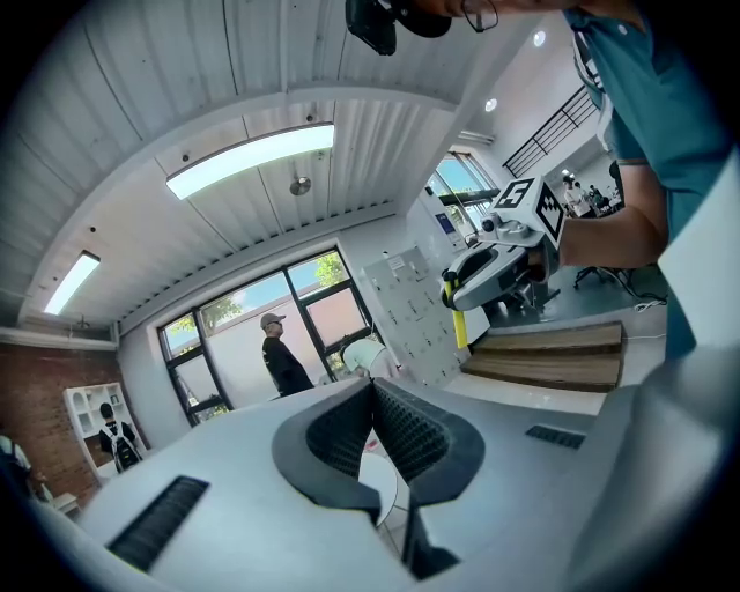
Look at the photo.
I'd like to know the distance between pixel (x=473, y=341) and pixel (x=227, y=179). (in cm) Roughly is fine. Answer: 409 cm
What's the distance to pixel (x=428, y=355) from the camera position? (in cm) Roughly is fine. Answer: 249 cm
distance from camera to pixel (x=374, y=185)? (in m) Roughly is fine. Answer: 2.72 m
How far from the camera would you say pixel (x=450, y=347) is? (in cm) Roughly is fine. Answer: 260 cm
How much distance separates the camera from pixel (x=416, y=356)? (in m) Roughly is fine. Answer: 2.44 m
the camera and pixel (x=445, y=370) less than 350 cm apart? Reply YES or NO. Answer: YES
